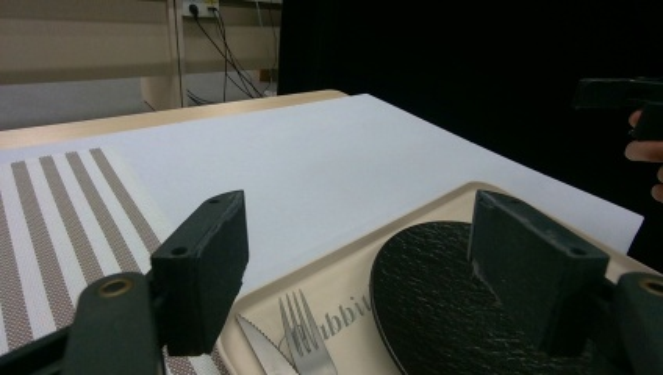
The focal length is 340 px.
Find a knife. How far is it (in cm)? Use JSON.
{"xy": [268, 350], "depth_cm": 22.0}
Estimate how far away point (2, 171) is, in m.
0.33
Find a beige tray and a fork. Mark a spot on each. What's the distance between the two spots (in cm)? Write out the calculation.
Beige tray: pixel (332, 280), depth ≈ 28.1 cm
Fork: pixel (311, 357), depth ≈ 22.2 cm
Difference in the image plane ≈ 3.7 cm
Depth difference = 28.1 − 22.2 = 5.9 cm
Distance = √(difference in the image plane² + depth difference²) = √(3.7² + 5.9²) = 7.0 cm
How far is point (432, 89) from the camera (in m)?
1.10
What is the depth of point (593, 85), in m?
0.28
